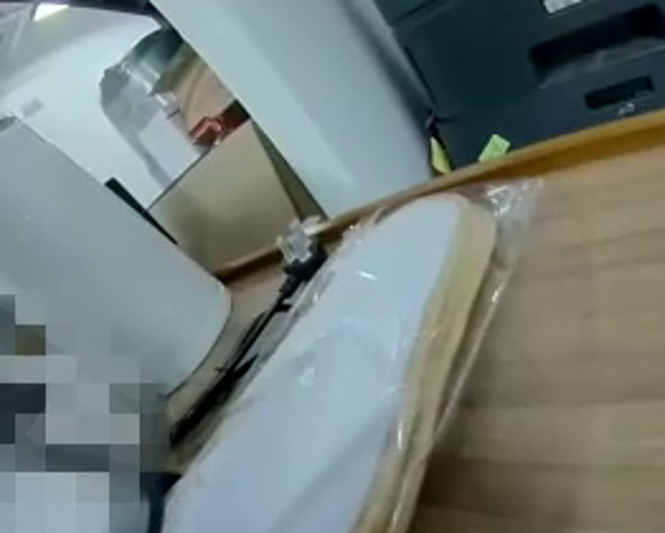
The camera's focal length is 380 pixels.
Need to know the nearer one: the point at (16, 184) or the point at (74, 102).
The point at (16, 184)

What's the depth of the point at (201, 143) in this frame? A rough figure will do.
Roughly 1238mm

In this image, which is closer: the point at (534, 412) or the point at (145, 186)?
The point at (534, 412)

